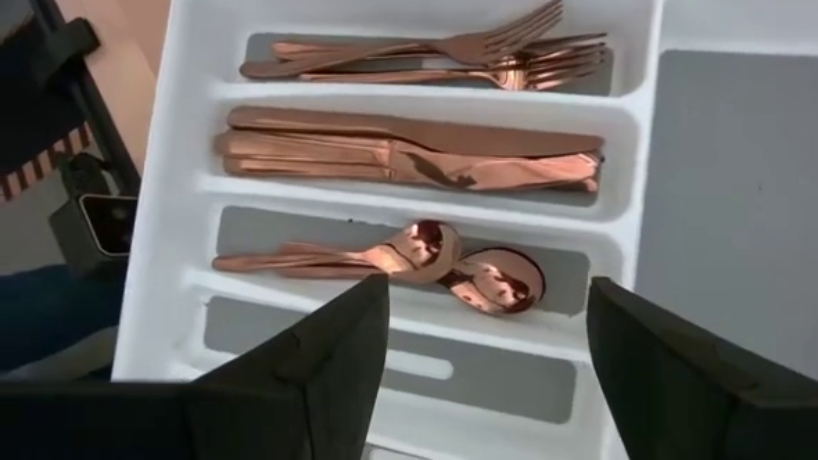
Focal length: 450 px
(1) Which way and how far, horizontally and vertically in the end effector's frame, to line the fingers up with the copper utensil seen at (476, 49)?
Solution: To line the gripper up with the copper utensil seen at (476, 49) in its own frame, it should move 7 mm to the right and 53 mm up.
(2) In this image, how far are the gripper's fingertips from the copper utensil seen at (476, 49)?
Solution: Right now, the copper utensil seen at (476, 49) is 184 mm from the gripper tips.
